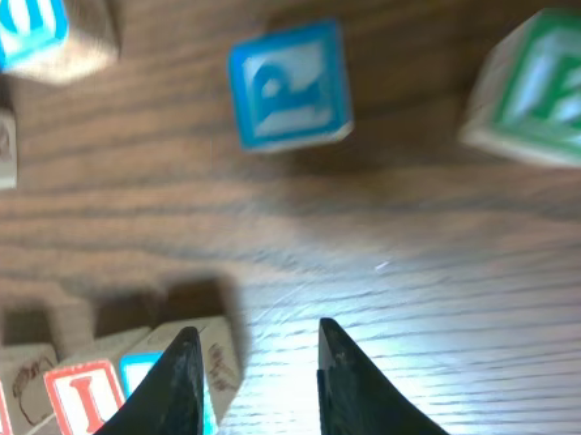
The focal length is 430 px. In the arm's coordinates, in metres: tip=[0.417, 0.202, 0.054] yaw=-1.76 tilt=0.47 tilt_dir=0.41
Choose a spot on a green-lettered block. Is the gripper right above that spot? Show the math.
Green-lettered block: at (569, 85)
Where the gripper would land: (293, 296)
Error right in the picture ≈ 0.071 m
Error up in the picture ≈ 0.065 m
Picture right, in the arm's axes = (cos(yaw), sin(yaw)) = (cos(-1.76), sin(-1.76)) = (-0.188, -0.982)
Picture up, in the arm's axes = (-sin(yaw), cos(yaw)) = (0.982, -0.188)
Move = error right × picture right + error up × picture up = 0.071 × (-0.188, -0.982) + 0.065 × (0.982, -0.188) = (0.050, -0.082) m
Goal = tip + move = (0.417, 0.202) + (0.050, -0.082) = (0.467, 0.120) m
Length of the move = √(0.050² + (-0.082)²) = 0.096 m
Lined up (within 0.02 m)? 0.096 ≥ 0.02, so no
